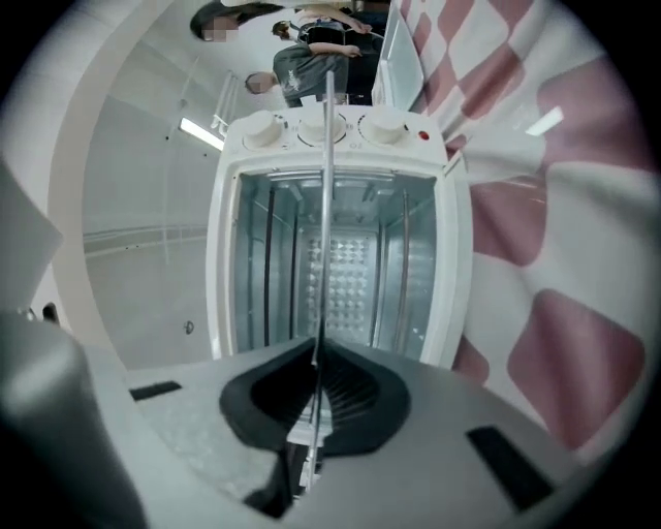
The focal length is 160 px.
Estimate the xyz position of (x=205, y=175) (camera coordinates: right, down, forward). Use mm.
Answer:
(-2278, -1738, 2332)

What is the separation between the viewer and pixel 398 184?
0.154 meters

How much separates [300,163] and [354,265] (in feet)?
0.917

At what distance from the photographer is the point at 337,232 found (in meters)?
0.373

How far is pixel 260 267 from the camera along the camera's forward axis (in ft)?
0.718

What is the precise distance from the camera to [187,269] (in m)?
2.343

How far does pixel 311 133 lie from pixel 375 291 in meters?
0.348

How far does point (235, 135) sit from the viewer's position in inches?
5.04

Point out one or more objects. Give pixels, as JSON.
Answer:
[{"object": "wire rack", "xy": [326, 208]}, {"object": "open toaster oven", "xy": [332, 146]}]

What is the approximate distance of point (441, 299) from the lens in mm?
134

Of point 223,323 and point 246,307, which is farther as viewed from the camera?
point 246,307

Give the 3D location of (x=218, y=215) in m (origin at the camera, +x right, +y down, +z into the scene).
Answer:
(-0.109, -0.052, 0.141)

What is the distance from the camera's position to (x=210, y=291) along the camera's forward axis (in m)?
0.142

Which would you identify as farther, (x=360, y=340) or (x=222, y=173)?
(x=360, y=340)

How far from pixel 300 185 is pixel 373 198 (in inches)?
3.98

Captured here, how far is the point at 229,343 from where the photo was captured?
0.501ft

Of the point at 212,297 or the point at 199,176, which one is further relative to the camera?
the point at 199,176

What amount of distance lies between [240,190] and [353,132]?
0.135 metres
